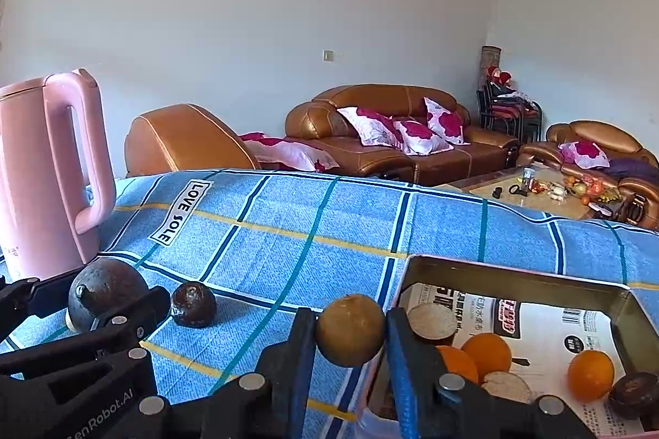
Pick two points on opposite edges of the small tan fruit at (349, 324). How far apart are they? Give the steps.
Physical size ≈ 2.6 cm
Edges: (347, 367), (352, 294)
Size in the image = sqrt((352 - 347)^2 + (367 - 294)^2) = 73 px
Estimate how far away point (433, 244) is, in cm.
29.5
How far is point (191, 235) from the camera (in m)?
0.316
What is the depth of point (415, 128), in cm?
246.9
